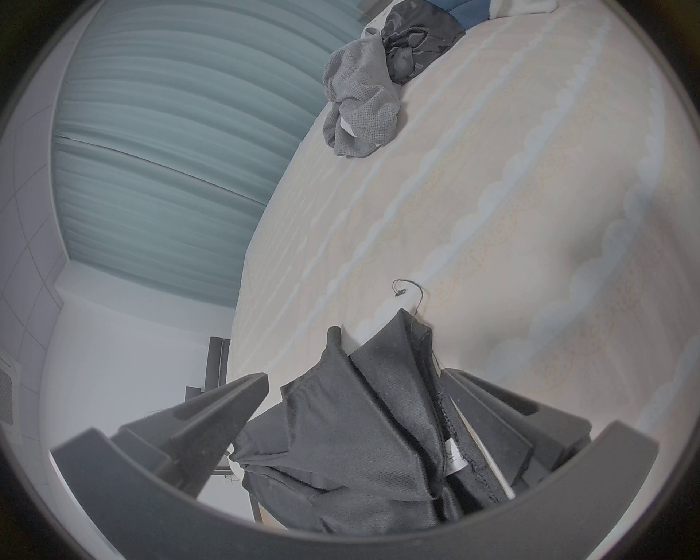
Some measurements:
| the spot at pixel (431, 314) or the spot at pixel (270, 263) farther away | the spot at pixel (270, 263) |
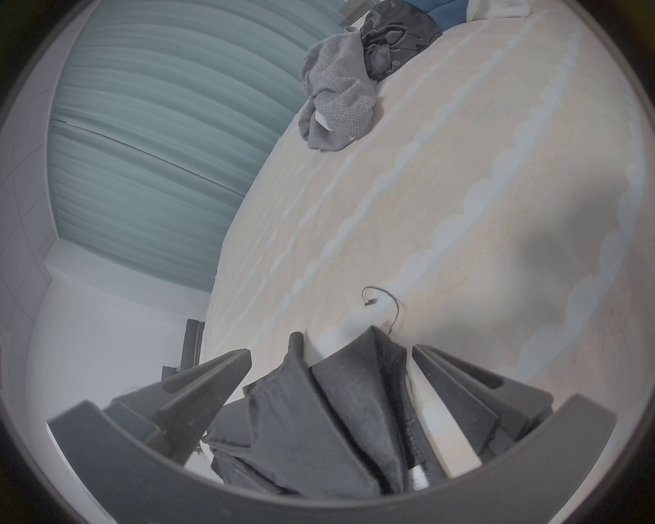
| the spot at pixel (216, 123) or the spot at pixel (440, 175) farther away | the spot at pixel (216, 123) |
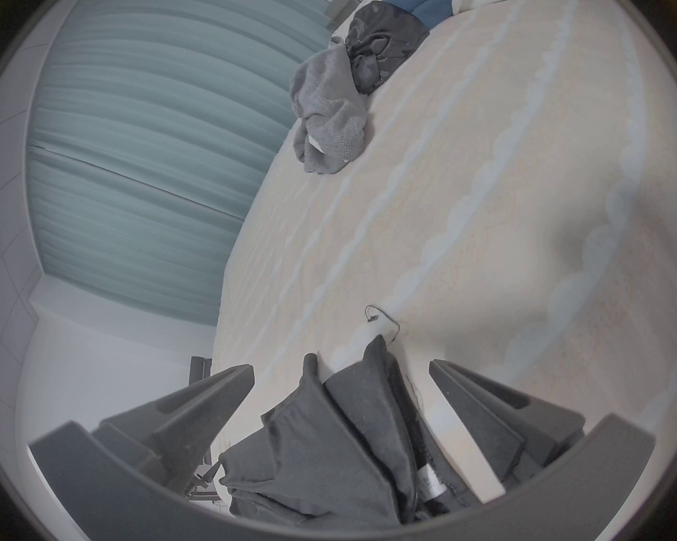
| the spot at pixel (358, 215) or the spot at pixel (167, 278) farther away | the spot at pixel (167, 278) |
